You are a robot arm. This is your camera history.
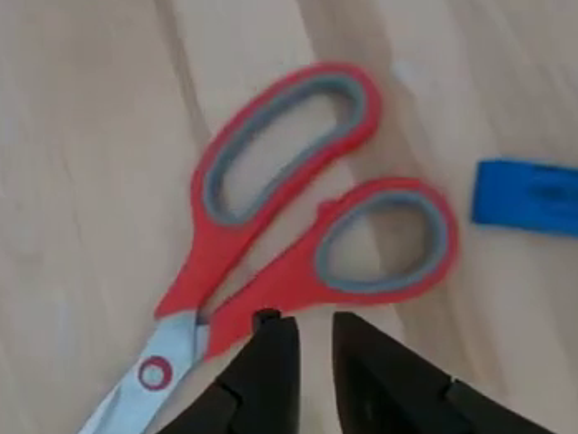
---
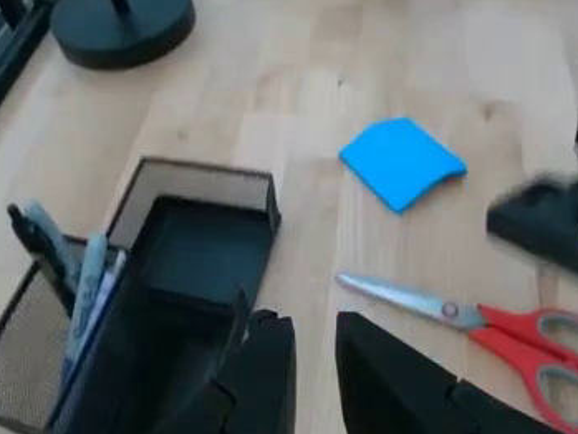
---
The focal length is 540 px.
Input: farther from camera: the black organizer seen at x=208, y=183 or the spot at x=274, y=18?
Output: spot at x=274, y=18
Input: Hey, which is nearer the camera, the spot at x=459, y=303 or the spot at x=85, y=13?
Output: spot at x=459, y=303
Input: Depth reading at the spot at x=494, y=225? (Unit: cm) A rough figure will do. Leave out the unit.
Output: 24
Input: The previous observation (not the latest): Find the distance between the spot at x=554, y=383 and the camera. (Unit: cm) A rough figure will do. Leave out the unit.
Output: 17
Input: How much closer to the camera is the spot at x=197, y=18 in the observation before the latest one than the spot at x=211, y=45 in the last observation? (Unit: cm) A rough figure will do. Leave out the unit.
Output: 37
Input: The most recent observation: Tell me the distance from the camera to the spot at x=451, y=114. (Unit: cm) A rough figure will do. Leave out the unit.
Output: 47
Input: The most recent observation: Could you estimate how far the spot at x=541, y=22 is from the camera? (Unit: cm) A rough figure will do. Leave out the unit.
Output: 54
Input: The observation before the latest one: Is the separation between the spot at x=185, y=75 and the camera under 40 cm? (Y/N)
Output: Y
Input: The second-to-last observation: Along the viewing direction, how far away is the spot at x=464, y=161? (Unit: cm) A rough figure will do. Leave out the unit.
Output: 18
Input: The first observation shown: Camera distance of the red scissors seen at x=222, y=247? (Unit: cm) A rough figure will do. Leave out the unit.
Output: 18
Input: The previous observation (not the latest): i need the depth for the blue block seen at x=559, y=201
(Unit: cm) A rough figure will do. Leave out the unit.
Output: 17
